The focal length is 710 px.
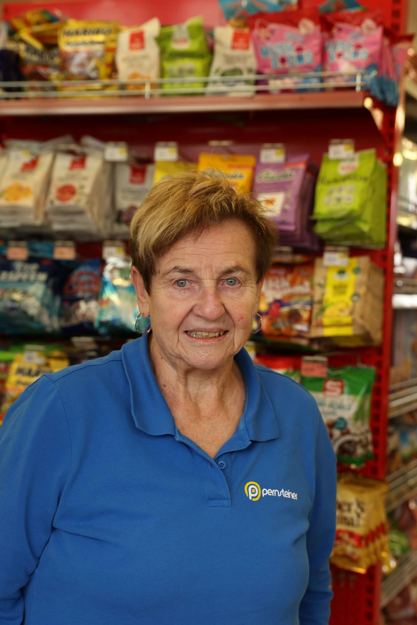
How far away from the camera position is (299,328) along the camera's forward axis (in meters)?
2.60

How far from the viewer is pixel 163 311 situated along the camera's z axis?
145cm

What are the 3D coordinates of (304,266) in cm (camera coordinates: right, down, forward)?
(37, -17, 271)

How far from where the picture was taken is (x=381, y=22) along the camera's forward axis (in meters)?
2.50

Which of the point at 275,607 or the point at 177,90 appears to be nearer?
the point at 275,607

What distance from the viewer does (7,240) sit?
3.23 meters

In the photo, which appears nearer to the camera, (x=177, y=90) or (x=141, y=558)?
(x=141, y=558)

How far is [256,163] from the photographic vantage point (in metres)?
2.84

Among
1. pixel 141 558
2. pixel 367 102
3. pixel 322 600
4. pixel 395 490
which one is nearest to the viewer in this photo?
pixel 141 558

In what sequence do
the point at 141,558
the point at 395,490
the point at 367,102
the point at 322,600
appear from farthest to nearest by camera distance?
the point at 395,490 > the point at 367,102 > the point at 322,600 > the point at 141,558

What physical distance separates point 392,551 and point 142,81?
223cm

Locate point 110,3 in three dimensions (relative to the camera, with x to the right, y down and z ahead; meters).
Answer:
(-0.43, -1.35, 3.17)

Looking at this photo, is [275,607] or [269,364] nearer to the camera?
[275,607]

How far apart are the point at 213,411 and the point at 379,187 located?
1383mm

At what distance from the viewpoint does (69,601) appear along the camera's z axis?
4.27ft

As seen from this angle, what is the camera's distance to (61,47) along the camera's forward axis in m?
2.86

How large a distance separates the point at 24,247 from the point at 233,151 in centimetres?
96

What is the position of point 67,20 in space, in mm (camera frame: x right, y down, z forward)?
(-581, -1205, 2980)

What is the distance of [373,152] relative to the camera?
2557 millimetres

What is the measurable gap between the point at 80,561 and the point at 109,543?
64 millimetres

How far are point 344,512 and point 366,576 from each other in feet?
1.27

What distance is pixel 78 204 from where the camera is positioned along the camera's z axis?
274 centimetres

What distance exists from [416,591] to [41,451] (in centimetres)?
281
